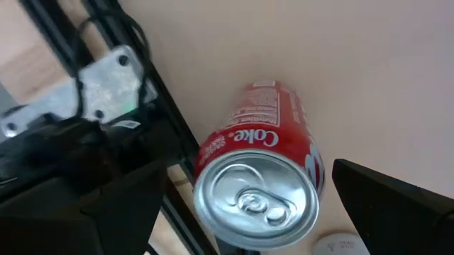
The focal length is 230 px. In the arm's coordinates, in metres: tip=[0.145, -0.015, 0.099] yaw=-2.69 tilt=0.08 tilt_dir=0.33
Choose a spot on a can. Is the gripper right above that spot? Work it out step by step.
Can: pixel (260, 170)
Where the gripper would land: (250, 169)
Gap right in the image ~ 0.005 m
Gap up in the image ~ 0.003 m
Image right, in the arm's axes = (cos(yaw), sin(yaw)) = (cos(-2.69), sin(-2.69)) = (-0.900, -0.436)
Image up, in the arm's axes = (-sin(yaw), cos(yaw)) = (0.436, -0.900)
Move = gap right * image right + gap up * image up = 0.005 * (-0.900, -0.436) + 0.003 * (0.436, -0.900) = (-0.003, -0.005) m
Target = tip + move = (0.145, -0.015) + (-0.003, -0.005) = (0.142, -0.020) m
Length of the move = sqrt((-0.003)**2 + (-0.005)**2) = 0.006 m
Lined up (within 0.02 m)? 0.006 < 0.02, so yes
